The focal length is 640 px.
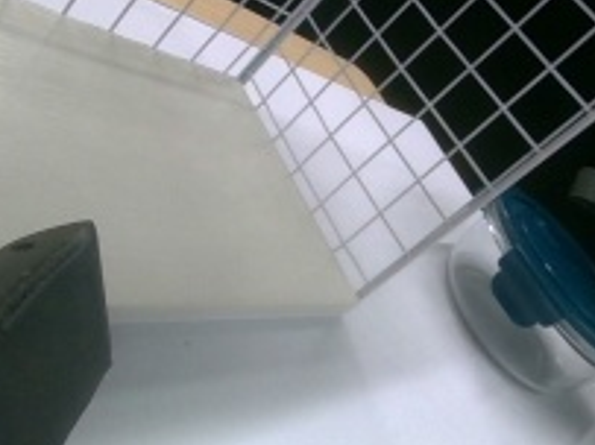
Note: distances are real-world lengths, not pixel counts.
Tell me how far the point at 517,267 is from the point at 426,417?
111 mm

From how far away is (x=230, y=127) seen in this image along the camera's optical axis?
329 millimetres

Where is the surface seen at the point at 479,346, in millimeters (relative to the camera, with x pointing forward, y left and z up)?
(406, -118, -80)

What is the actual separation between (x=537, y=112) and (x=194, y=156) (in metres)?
1.045

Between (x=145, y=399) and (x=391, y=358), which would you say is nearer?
(x=145, y=399)

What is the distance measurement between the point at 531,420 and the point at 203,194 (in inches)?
10.21

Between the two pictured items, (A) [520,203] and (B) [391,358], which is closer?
(B) [391,358]

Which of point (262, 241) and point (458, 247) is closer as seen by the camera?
point (262, 241)

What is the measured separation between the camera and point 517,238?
0.377 metres

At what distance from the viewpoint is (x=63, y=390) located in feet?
0.261

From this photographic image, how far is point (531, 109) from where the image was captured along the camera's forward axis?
47.03 inches

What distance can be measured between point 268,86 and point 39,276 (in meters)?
0.375

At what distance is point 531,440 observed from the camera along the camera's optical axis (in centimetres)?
37.4

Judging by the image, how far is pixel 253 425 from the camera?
23.3 centimetres

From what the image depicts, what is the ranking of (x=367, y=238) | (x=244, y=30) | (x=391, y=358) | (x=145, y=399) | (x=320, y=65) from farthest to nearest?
1. (x=320, y=65)
2. (x=244, y=30)
3. (x=367, y=238)
4. (x=391, y=358)
5. (x=145, y=399)

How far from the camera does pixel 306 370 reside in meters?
0.273

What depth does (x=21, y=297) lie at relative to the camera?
6.8cm

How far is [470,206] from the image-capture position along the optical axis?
0.919 ft

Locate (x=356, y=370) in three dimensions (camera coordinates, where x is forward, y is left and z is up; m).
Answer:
(0.299, -0.028, -0.069)

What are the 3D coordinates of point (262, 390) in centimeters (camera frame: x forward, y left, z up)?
(24.8, 1.3, -6.5)

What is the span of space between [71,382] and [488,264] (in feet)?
1.510

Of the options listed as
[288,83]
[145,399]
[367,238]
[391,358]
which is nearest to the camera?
[145,399]

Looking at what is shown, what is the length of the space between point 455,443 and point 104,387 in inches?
7.49
